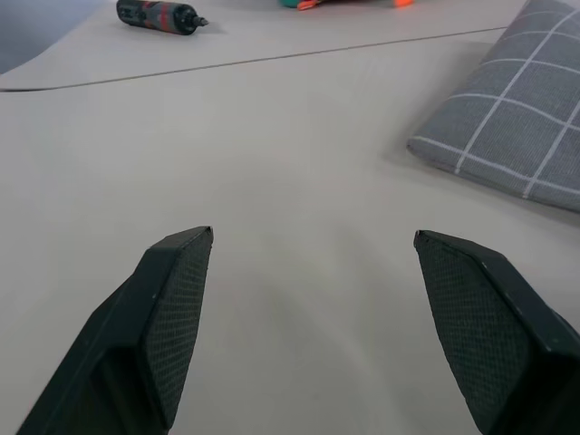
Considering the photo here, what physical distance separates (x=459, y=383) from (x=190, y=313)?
6.1 centimetres

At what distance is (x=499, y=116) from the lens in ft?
0.642

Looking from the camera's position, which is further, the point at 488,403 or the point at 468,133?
the point at 468,133

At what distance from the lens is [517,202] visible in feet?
0.581

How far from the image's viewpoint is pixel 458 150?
0.637 feet

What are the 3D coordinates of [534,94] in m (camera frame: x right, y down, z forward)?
(0.139, -0.070, 0.200)

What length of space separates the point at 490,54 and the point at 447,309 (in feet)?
0.764

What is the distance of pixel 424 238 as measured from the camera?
100 millimetres

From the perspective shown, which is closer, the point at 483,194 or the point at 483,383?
the point at 483,383

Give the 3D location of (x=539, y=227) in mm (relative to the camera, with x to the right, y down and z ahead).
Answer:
(117, 4, 164)

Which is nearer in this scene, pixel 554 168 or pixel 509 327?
pixel 509 327

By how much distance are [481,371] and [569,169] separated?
0.155 m

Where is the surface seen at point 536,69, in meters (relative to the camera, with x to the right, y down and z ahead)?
(0.149, -0.090, 0.212)

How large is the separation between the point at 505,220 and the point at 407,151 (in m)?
0.070

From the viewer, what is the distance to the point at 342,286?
0.139m

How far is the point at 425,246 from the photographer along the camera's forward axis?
9.9 centimetres

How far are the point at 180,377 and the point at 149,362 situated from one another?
0.056 feet

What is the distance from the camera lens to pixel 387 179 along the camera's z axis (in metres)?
0.197

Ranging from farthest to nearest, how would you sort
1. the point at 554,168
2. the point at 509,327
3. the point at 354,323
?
the point at 554,168
the point at 354,323
the point at 509,327

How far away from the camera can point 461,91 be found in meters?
0.219

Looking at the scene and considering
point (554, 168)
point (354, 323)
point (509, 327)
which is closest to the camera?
point (509, 327)

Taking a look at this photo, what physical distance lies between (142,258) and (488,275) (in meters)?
0.068

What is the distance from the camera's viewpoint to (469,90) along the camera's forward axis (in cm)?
21.6
